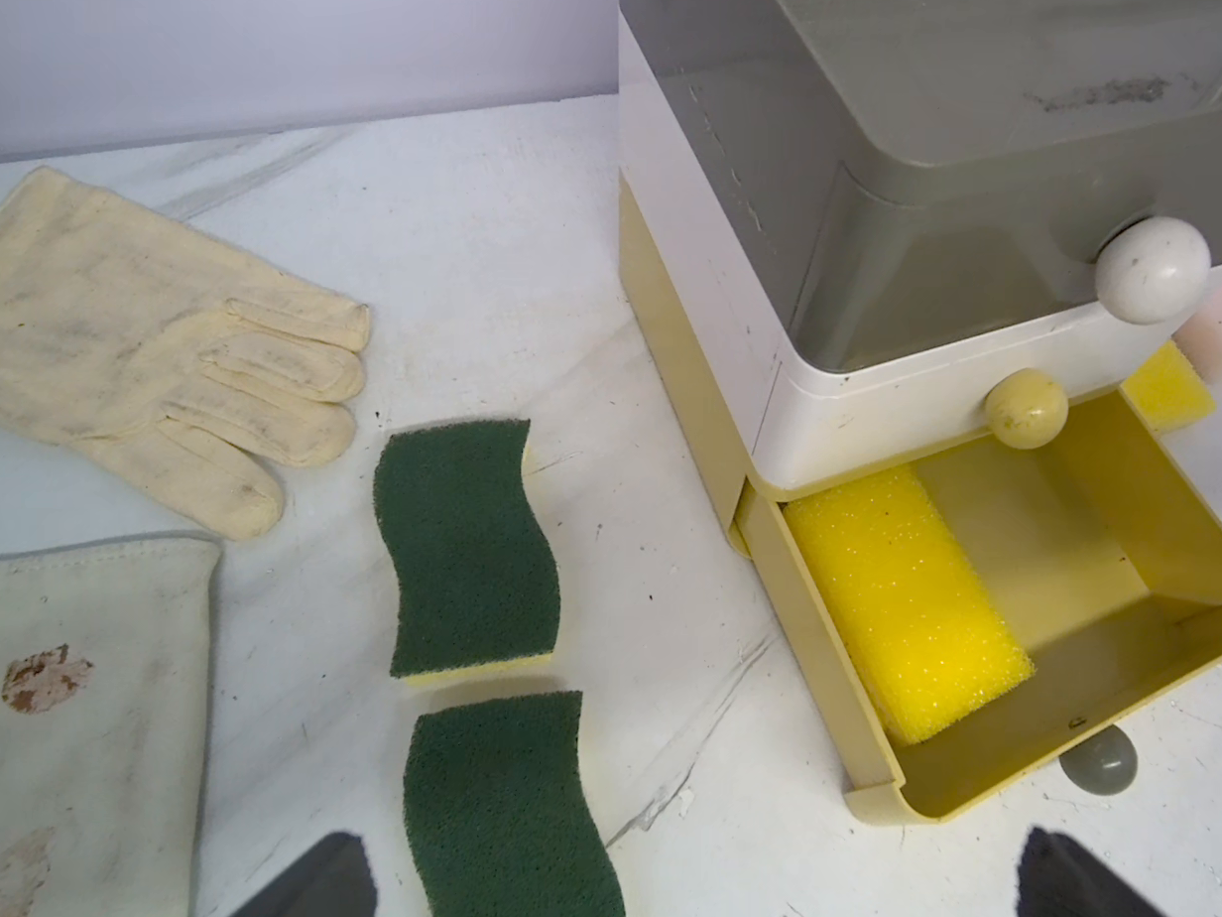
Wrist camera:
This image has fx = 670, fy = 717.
A hand reaching in from which edge of the photo is less likely to knock the cream glove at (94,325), right or left? right
Would tapping the cream glove from the right move it closer to the middle of the image? no
If y counts upward from the bottom of the image, does max(y of the sponge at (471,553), y of the cream glove) equal the y of the sponge? no
